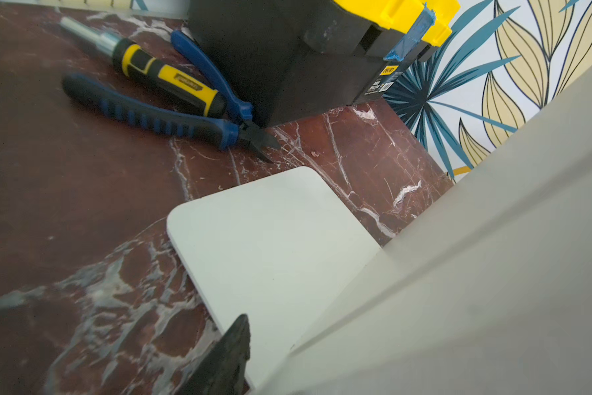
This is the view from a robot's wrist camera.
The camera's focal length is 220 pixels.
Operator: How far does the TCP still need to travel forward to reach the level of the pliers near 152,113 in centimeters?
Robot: Around 11.0 centimeters.
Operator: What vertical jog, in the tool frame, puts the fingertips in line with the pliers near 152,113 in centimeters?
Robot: Up: 6.4 centimeters.
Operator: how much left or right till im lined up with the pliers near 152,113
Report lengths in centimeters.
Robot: Left: 12.1 centimeters.
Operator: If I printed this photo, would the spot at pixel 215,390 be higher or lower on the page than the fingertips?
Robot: Lower.
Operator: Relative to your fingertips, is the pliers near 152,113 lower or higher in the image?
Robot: Higher.
